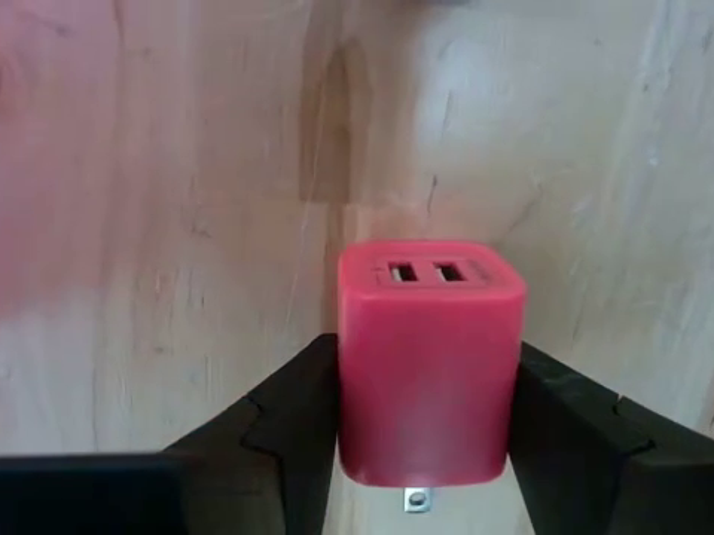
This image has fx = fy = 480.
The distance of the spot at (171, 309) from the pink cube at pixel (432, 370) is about 62 millimetres.
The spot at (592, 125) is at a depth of 102 millimetres.
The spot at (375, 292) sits 81 millimetres from the camera.
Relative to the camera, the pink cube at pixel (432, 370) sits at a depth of 84 millimetres.
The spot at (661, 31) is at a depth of 96 millimetres.
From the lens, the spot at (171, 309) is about 111 millimetres away.
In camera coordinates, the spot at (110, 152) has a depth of 99 millimetres.
